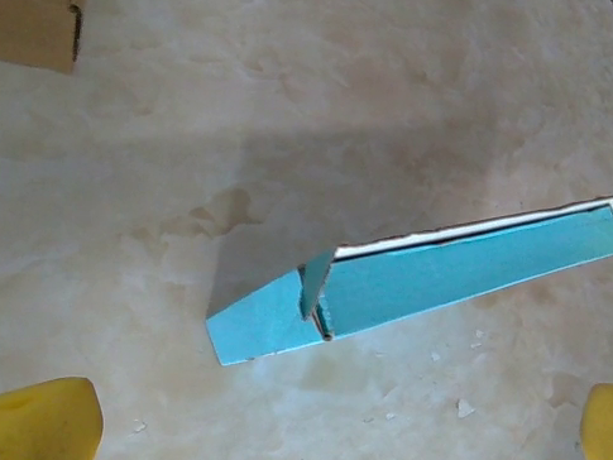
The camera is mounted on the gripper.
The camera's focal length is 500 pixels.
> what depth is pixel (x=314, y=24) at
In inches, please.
15.0 inches
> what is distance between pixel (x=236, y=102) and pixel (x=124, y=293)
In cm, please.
14.3 centimeters
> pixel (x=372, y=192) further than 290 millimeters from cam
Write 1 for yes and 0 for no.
1
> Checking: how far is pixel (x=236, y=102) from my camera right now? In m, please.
0.333 meters
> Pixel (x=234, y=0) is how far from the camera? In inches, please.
13.9 inches
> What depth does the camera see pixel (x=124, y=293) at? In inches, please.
10.7 inches
